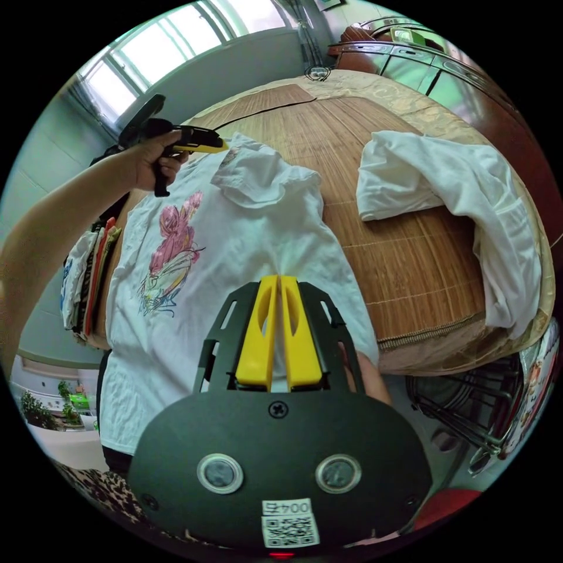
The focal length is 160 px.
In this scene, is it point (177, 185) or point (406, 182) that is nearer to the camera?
point (406, 182)

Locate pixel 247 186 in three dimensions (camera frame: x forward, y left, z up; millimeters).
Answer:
(226, 53, 160)

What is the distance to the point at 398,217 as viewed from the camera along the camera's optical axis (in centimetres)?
17.0

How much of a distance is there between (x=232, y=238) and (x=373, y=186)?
0.200 m

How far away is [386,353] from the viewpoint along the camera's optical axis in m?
0.138

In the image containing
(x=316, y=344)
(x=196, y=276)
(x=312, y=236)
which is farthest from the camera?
(x=196, y=276)

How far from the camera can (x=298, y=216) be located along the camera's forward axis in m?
0.192

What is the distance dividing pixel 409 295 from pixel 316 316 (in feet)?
0.424

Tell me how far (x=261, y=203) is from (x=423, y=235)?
221mm

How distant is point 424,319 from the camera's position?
0.130 m

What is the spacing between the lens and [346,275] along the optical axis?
157 millimetres

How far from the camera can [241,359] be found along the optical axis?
2.63 inches

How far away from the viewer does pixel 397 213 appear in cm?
16.5

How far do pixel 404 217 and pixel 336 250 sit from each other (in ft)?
0.379

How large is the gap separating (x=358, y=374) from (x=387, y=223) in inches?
7.43

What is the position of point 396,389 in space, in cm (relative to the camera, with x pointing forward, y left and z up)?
(57.1, -54.2, -47.4)

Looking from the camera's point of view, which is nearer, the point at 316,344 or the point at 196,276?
the point at 316,344

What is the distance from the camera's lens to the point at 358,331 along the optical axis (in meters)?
0.139

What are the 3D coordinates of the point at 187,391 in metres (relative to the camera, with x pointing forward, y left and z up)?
(0.169, 0.122, -0.133)

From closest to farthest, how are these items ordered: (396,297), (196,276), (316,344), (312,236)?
(316,344)
(396,297)
(312,236)
(196,276)

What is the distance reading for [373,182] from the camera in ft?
0.547

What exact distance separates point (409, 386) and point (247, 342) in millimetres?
846

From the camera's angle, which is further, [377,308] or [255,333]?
[377,308]
